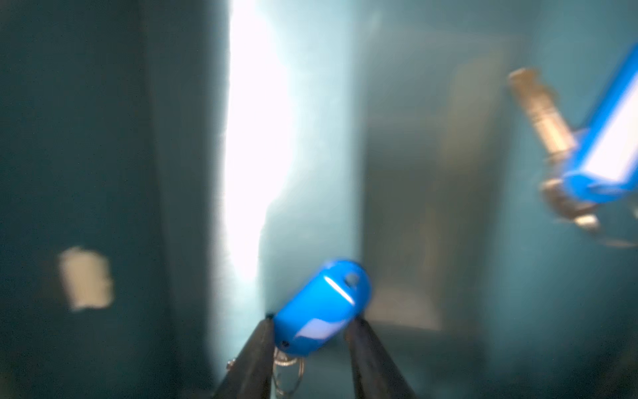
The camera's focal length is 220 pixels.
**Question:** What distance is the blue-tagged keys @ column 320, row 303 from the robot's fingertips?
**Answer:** 0.8 in

